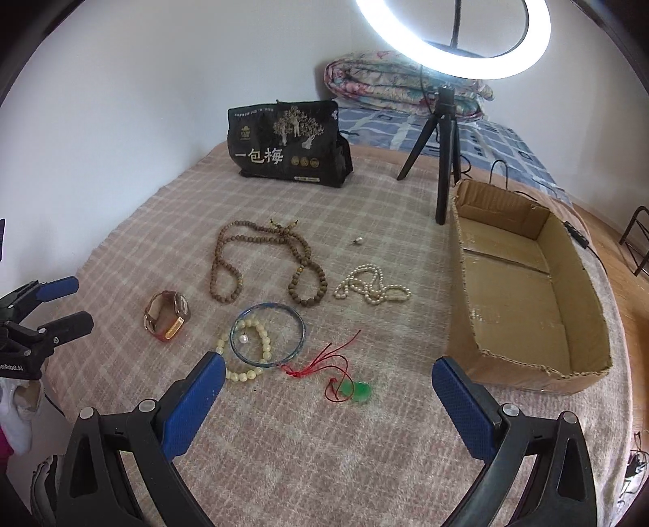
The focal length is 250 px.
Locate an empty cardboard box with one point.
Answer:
(523, 360)

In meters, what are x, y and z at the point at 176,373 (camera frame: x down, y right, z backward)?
(0.090, -0.148, -0.202)

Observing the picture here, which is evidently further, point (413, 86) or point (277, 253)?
point (413, 86)

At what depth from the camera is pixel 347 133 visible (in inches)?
24.94

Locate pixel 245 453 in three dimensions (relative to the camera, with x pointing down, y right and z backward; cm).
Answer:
(13.6, -6.4, -15.5)

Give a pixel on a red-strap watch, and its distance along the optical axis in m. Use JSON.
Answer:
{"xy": [166, 314], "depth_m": 0.249}

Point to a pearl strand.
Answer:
(371, 290)

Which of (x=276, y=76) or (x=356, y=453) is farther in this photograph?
(x=276, y=76)

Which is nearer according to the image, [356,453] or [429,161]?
[356,453]

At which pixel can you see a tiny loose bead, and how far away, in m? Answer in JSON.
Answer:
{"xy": [357, 242], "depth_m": 0.301}

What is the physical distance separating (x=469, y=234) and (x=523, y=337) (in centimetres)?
15.9

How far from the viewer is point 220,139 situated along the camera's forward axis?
59.8 cm

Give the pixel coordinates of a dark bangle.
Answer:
(267, 304)

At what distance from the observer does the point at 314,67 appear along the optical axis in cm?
82.2

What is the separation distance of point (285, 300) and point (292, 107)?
1.002ft

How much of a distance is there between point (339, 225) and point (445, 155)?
7.31 inches

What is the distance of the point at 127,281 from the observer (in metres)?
0.288

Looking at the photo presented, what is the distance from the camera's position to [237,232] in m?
0.333

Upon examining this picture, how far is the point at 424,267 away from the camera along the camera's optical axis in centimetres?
26.8

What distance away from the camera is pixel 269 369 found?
20.3 centimetres

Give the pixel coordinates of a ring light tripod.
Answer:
(444, 161)

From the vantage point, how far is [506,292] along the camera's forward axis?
9.01 inches

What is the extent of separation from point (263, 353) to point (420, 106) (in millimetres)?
1143
